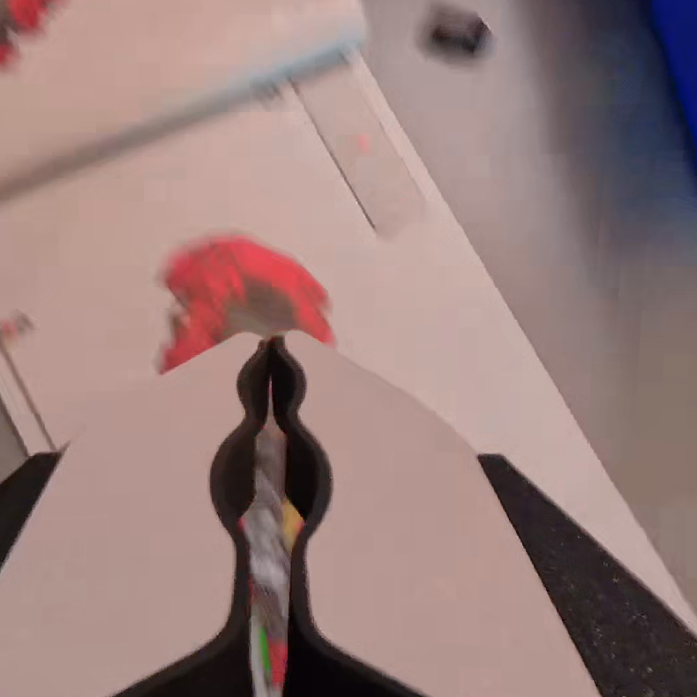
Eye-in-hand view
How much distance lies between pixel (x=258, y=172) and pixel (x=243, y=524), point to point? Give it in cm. 9.3 cm
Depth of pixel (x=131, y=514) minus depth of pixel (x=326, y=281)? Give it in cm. -10.7 cm
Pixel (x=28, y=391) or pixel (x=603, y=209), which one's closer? Pixel (x=28, y=391)
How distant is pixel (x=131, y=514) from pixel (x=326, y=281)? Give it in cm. 11.5 cm
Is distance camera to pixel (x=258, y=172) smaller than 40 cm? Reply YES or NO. YES
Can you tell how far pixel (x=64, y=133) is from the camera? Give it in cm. 17.9 cm
